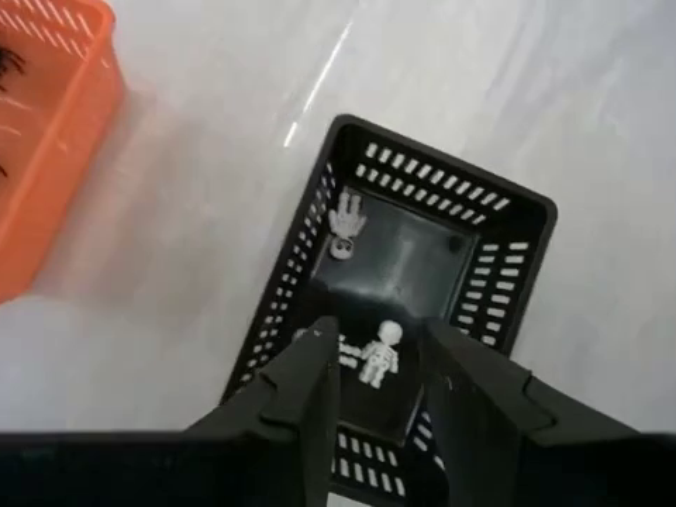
**Estimate how far from the lens the black tray at pixel (x=492, y=211) is.**
Close to 229 millimetres.

**Distance from camera to the orange tray at pixel (x=57, y=127): does it exceed 400 millimetres? (Y/N)**
N

**hey which is further back, point (x=347, y=471) or point (x=472, y=220)**
Point (x=472, y=220) is further away.

